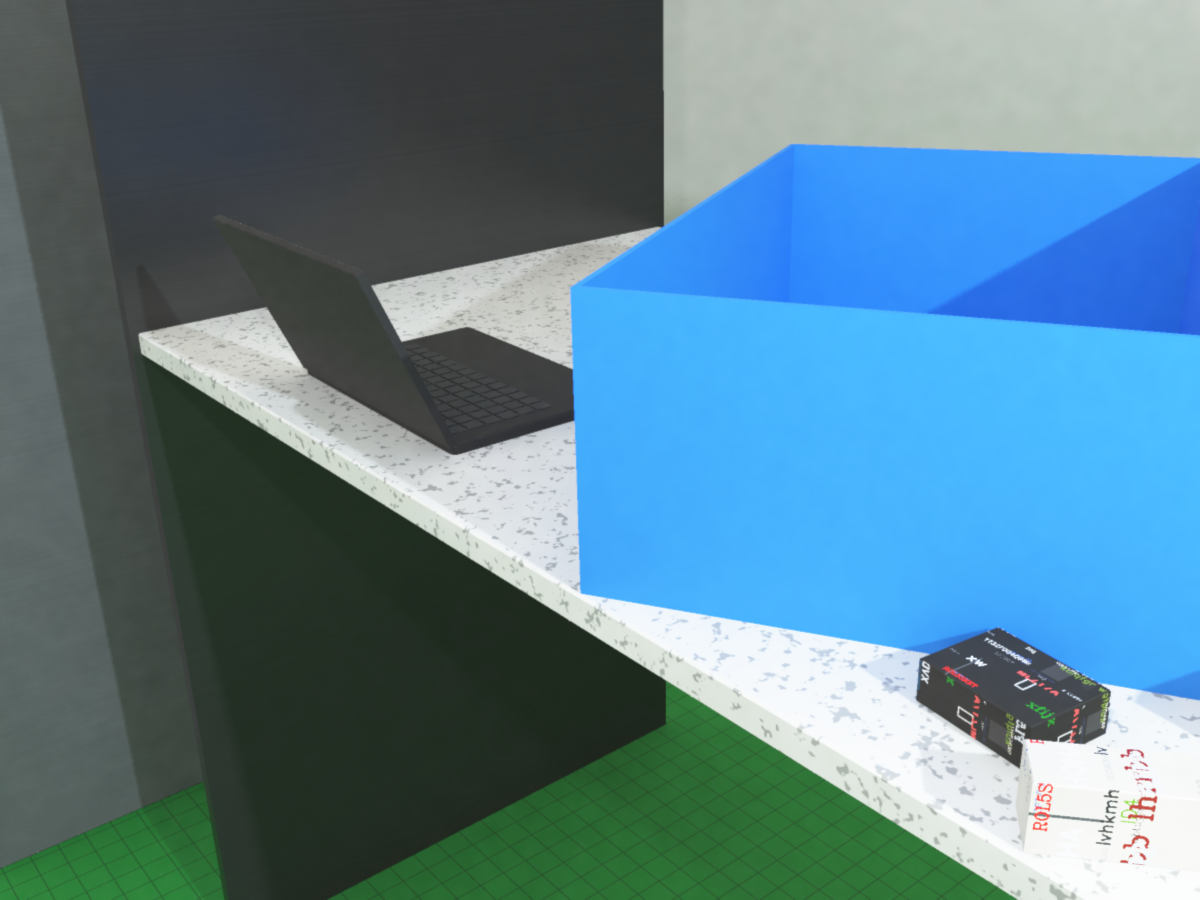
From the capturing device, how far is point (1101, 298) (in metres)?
1.24

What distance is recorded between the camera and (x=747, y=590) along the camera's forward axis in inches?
32.11

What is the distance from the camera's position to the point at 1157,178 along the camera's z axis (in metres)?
1.18

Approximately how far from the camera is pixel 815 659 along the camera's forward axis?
781 mm

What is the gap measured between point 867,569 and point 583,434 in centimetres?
20.2

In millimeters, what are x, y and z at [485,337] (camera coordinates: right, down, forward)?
(-129, -126, 1391)

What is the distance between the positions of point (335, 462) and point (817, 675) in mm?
538

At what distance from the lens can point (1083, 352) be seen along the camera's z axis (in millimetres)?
682

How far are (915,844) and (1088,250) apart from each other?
1.14m

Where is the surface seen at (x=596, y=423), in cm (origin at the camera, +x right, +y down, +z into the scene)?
(-0.2, -1.7, 81.1)

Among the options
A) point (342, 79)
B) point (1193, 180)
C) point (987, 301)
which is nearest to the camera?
point (1193, 180)

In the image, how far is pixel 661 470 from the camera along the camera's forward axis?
80.6cm

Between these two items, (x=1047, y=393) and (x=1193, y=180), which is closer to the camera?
(x=1047, y=393)

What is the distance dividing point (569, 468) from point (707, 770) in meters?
1.27

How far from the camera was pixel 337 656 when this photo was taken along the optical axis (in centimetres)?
179.9

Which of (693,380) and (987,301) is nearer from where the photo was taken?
(693,380)

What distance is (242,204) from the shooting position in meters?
1.51
